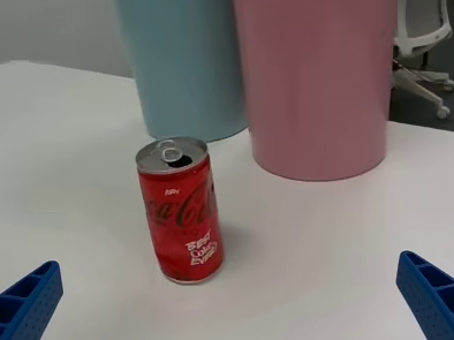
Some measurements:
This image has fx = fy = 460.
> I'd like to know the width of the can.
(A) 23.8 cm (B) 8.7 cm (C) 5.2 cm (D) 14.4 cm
C
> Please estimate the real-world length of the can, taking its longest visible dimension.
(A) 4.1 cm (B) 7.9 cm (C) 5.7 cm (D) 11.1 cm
D
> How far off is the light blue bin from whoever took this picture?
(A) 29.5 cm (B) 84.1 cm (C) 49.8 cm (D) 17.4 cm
C
